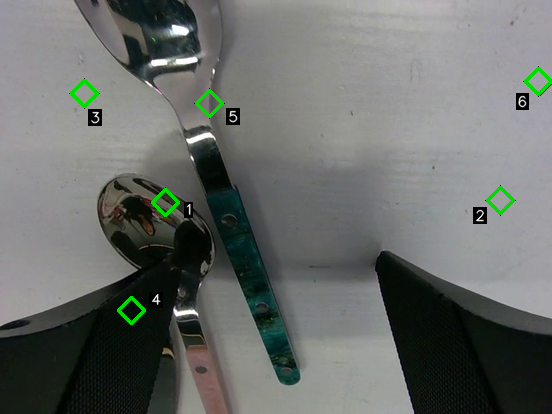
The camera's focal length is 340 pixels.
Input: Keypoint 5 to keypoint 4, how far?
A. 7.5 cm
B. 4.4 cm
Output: A.
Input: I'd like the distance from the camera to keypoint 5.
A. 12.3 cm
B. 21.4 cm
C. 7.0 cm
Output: A.
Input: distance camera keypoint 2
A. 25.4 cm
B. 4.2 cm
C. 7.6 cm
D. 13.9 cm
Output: D.
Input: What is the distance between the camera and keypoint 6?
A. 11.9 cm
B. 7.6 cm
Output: A.
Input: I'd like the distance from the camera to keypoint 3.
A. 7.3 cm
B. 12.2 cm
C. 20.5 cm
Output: B.
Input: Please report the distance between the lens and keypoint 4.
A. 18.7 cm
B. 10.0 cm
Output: B.
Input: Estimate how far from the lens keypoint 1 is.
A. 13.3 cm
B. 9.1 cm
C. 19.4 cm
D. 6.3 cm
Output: A.
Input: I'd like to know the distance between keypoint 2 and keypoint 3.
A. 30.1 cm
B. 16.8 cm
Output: B.
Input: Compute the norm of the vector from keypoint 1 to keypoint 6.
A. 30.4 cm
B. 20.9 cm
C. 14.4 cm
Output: C.
